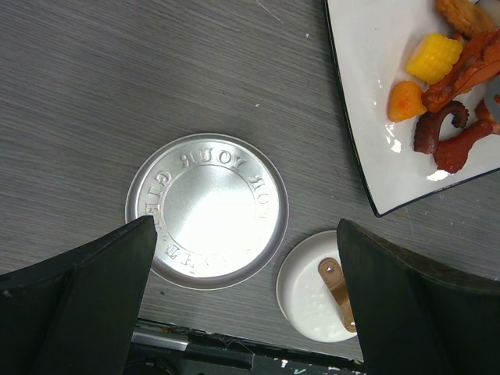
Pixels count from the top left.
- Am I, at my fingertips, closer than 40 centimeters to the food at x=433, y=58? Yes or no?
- Yes
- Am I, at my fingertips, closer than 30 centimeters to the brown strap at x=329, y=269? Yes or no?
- Yes
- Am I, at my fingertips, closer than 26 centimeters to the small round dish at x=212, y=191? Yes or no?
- Yes
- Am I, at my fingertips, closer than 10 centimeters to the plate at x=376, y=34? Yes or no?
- No
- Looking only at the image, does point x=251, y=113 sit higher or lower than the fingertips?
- Higher
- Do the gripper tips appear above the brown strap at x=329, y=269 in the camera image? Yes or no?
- Yes
